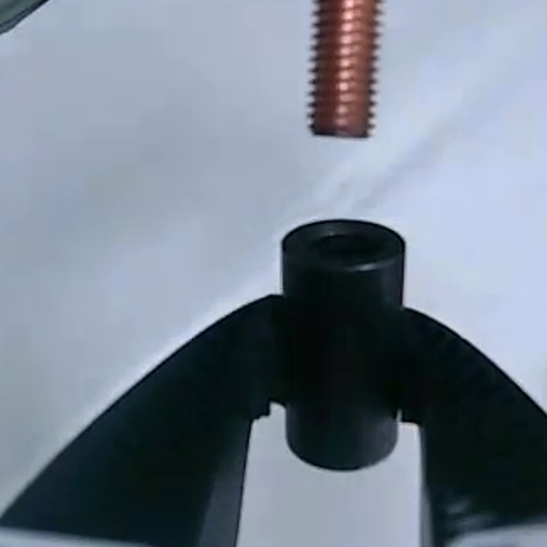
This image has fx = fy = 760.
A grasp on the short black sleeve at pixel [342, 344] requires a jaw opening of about 2.3 cm.
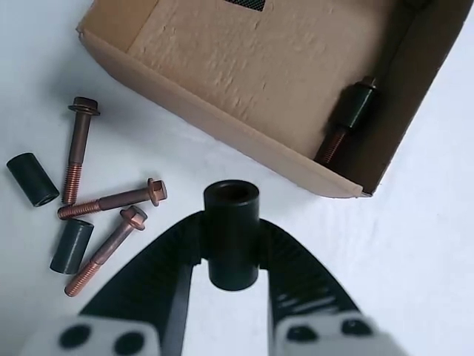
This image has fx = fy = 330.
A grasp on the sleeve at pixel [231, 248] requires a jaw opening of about 1.9 cm.
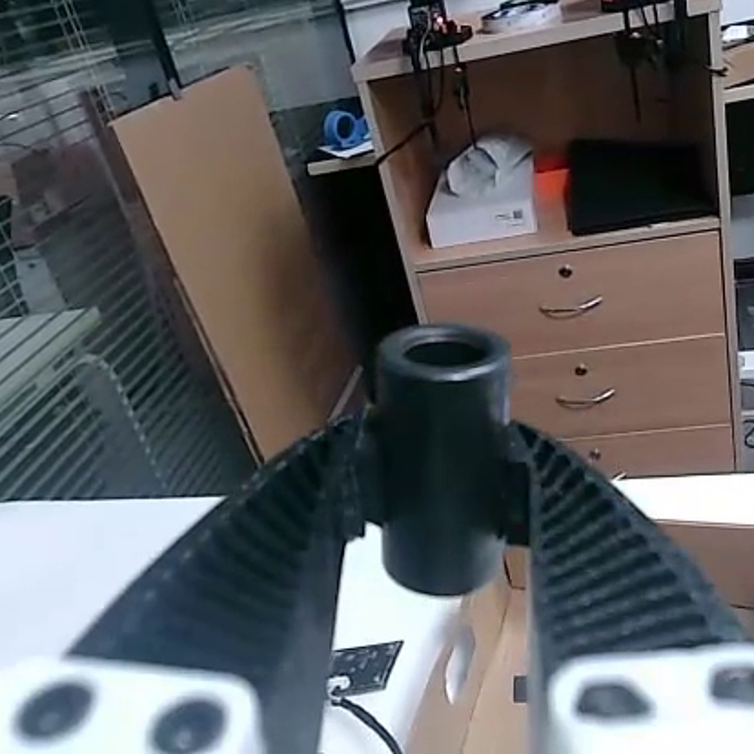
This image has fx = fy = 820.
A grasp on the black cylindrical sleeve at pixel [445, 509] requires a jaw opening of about 2.0 cm.
